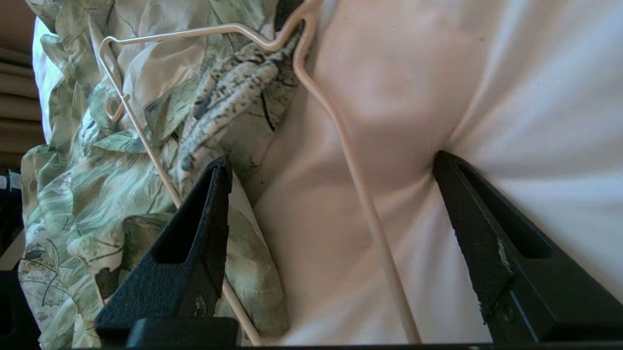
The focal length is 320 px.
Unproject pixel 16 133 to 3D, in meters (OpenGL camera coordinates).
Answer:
(-1.253, 0.175, -1.324)

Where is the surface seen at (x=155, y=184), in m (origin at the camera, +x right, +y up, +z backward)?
(-0.102, -0.007, -0.206)

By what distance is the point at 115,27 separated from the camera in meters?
0.32

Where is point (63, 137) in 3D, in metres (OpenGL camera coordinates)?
(-0.374, 0.056, -0.469)

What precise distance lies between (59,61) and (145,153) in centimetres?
34.0

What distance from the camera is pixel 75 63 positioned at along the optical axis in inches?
14.14

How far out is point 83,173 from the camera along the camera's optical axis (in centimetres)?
30.0

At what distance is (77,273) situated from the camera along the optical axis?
295 mm

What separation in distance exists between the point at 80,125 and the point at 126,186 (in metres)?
0.28

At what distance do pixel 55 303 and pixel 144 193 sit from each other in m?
0.32

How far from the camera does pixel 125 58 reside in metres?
0.31

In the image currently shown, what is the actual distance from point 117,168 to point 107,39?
15.1 centimetres

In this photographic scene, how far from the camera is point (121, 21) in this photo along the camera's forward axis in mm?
314

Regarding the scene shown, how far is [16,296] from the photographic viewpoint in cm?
43.5

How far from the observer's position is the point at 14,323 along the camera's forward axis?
41.3cm

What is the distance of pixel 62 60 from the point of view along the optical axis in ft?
1.40

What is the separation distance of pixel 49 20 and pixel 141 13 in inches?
9.46
